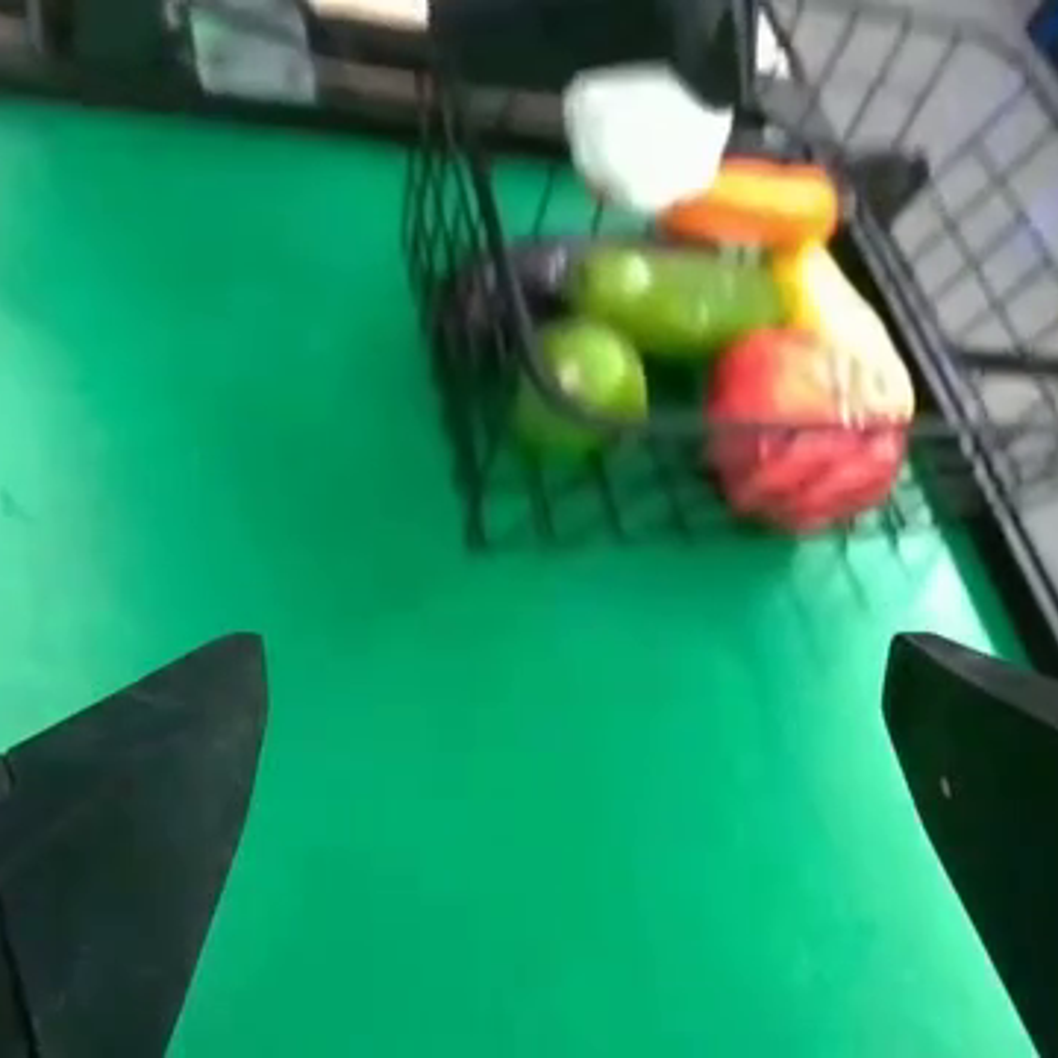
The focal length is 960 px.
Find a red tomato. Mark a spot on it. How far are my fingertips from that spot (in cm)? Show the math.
Where the fingertips would meet: at (605, 686), depth ~ 10.9 cm
Red tomato: at (812, 474), depth ~ 35.8 cm
Forward = object depth - fingertip depth = 35.8 - 10.9 = 24.9 cm
Right of the fingertips ~ 10.2 cm
Down from the fingertips ~ -3.7 cm
Straight-line distance = sqrt(forward**2 + right**2 + down**2) = sqrt(24.9**2 + 10.2**2 + (-3.7)**2) = 27.2 cm
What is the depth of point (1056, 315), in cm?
215.6
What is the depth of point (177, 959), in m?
0.084
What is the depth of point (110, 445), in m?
0.329
